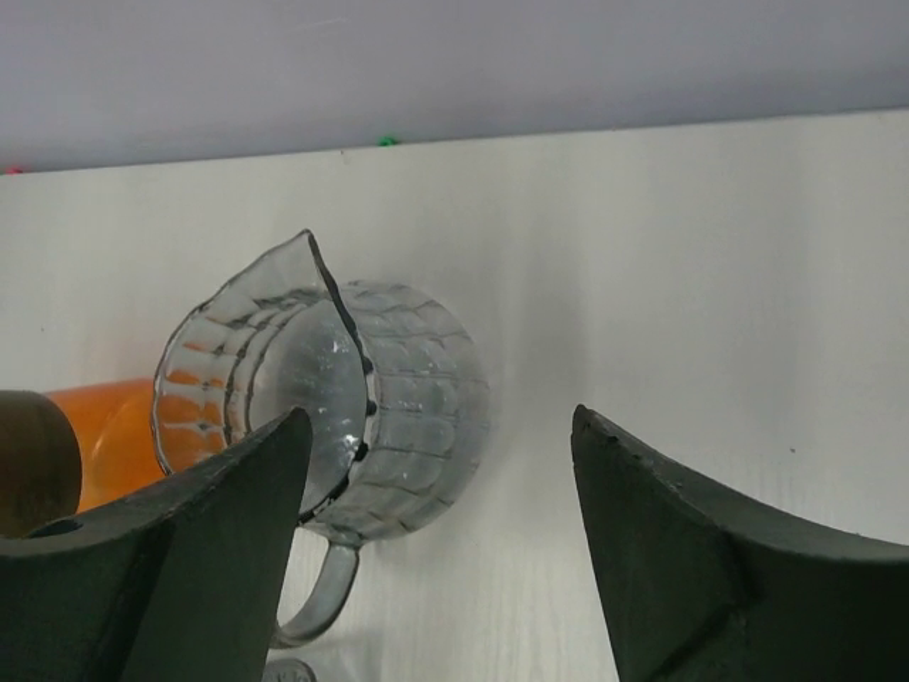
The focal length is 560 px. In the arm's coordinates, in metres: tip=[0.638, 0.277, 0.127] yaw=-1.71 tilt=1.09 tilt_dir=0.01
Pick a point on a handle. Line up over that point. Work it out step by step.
Handle: pixel (320, 611)
Spot straight below the gripper: (500, 434)
Offset right in the picture ≈ -0.081 m
Offset up in the picture ≈ -0.077 m
Picture right, in the arm's axes = (cos(yaw), sin(yaw)) = (cos(-1.71), sin(-1.71)) = (-0.139, -0.990)
Picture up, in the arm's axes = (-sin(yaw), cos(yaw)) = (0.990, -0.139)
Move = offset right × picture right + offset up × picture up = -0.081 × (-0.139, -0.990) + (-0.077) × (0.990, -0.139) = (-0.065, 0.091) m
Target = tip + move = (0.638, 0.277) + (-0.065, 0.091) = (0.573, 0.368) m
Length of the move = √((-0.065)² + 0.091²) = 0.112 m
Lined up before the move (within 0.02 m)? 0.112 ≥ 0.02, so no
